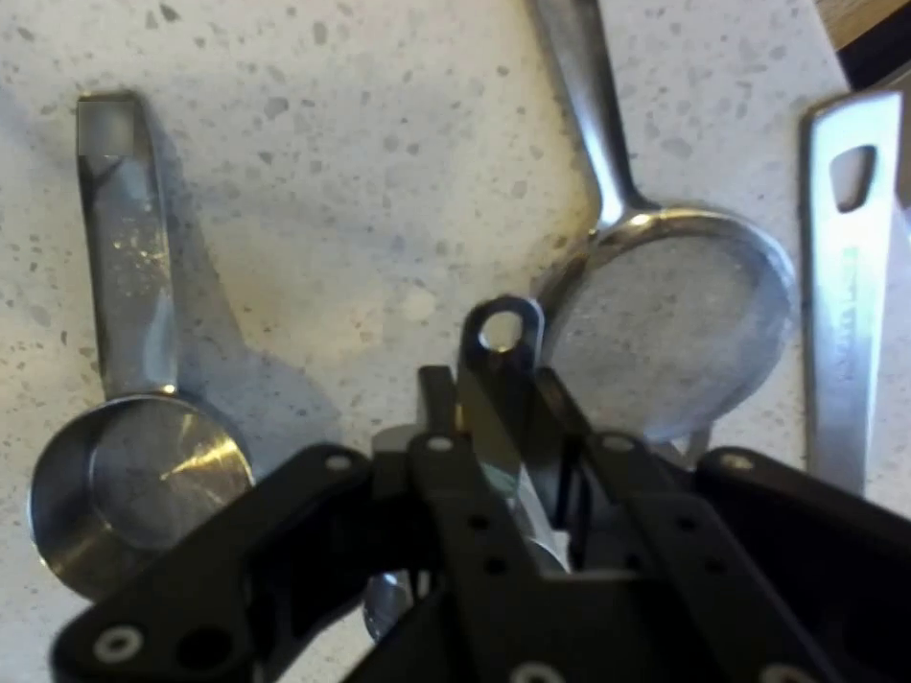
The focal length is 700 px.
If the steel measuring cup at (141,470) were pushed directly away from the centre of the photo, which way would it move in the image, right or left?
Left.
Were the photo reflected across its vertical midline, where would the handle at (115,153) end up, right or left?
Right.
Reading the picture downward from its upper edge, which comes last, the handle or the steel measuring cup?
The steel measuring cup.
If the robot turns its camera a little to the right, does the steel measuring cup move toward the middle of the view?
No.
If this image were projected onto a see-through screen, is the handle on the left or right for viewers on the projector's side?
Left.
